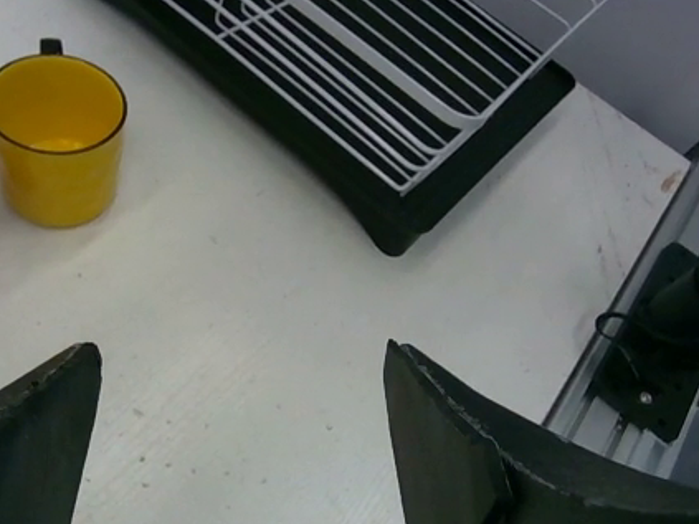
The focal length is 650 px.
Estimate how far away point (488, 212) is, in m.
0.57
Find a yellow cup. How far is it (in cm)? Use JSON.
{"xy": [53, 108], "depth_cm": 45.1}
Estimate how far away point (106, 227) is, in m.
0.47
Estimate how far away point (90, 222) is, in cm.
46.5
